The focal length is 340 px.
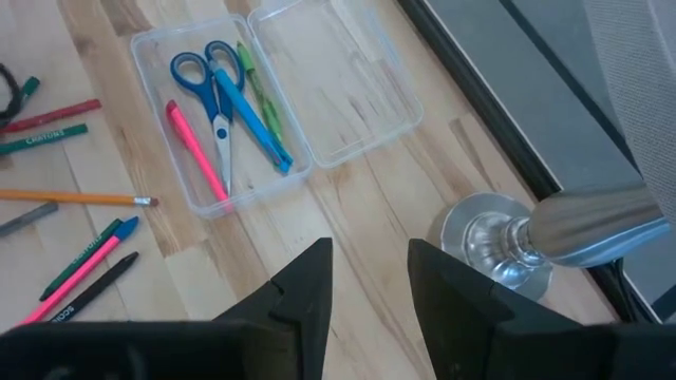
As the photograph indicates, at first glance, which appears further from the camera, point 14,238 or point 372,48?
point 372,48

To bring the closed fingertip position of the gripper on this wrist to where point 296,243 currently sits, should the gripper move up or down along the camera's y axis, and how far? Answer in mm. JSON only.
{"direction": "down", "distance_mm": 33}

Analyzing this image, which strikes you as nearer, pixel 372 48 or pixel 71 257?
pixel 71 257

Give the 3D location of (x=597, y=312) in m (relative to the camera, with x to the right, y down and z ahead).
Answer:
(0.290, 0.135, 0.382)

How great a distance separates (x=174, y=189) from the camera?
346mm

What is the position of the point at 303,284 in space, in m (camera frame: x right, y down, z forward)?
(-0.008, 0.019, 0.073)

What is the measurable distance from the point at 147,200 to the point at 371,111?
10.40 inches

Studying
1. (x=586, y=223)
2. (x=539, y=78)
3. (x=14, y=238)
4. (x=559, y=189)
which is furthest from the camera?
(x=539, y=78)

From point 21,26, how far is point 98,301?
0.32 metres

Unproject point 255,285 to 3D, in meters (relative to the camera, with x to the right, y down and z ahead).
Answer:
(-0.081, 0.089, 0.330)

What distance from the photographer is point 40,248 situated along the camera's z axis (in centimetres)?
30.6

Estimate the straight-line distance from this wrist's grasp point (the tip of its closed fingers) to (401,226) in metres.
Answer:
0.28

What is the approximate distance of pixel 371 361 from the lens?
32.7 cm

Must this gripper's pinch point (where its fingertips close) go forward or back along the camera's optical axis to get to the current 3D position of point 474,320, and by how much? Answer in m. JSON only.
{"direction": "back", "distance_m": 0.044}

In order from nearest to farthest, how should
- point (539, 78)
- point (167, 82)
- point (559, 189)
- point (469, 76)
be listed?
point (167, 82) < point (559, 189) < point (469, 76) < point (539, 78)

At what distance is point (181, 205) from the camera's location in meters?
0.34

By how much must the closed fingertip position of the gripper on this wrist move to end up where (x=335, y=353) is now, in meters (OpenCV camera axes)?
(-0.014, 0.133, 0.214)

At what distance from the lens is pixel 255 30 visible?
0.43 metres

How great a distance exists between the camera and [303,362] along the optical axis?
0.205 ft

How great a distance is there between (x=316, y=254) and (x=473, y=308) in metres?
0.04

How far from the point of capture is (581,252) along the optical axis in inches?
9.59

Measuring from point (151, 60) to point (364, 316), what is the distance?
36.6 cm

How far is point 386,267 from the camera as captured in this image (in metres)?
0.36

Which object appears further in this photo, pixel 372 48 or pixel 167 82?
pixel 372 48

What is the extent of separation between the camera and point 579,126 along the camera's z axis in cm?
161.0

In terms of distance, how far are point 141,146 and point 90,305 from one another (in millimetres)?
158

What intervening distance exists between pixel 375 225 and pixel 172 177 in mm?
217
